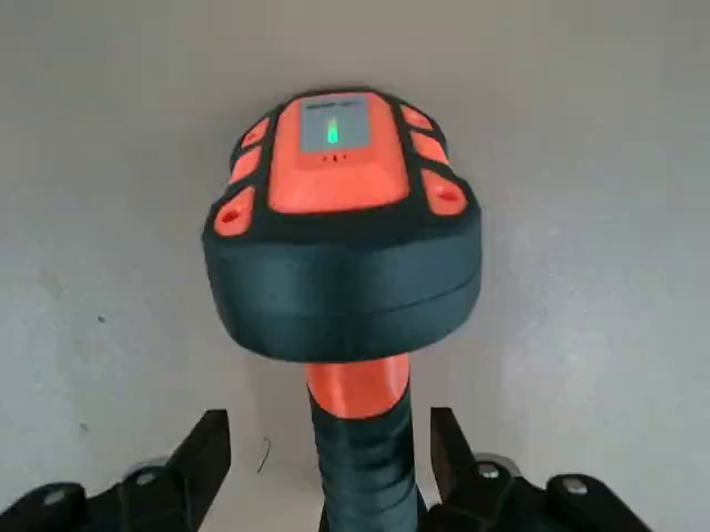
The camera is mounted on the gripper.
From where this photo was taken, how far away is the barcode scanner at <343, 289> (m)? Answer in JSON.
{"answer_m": 0.09}
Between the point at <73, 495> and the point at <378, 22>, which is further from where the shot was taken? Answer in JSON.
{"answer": "point at <378, 22>"}
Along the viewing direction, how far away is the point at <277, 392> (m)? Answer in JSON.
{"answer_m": 0.20}
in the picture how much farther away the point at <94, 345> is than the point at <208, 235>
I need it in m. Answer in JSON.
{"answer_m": 0.09}
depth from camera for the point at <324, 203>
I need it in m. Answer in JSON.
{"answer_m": 0.10}
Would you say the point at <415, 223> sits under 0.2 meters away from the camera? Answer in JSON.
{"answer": true}
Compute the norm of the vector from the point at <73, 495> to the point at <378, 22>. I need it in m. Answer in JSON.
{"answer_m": 0.17}
